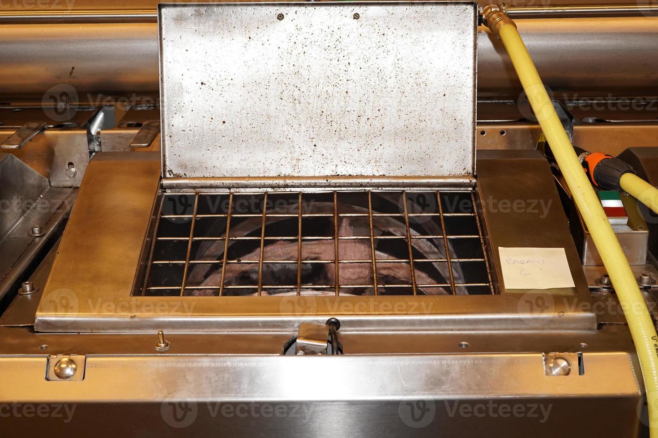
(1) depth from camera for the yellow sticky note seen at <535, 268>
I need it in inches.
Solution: The yellow sticky note seen at <535, 268> sits about 39.7 in away.
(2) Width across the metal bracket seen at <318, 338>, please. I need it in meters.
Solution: 0.041 m, roughly.
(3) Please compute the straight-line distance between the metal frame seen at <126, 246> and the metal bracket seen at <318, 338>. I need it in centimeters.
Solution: Straight line: 25.0 cm.
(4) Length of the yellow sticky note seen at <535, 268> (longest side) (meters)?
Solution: I'd say 0.076 m.
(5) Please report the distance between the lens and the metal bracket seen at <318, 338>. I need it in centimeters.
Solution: It's 93.5 cm away.
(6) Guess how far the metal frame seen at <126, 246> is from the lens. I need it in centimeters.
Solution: 103.2 cm or so.
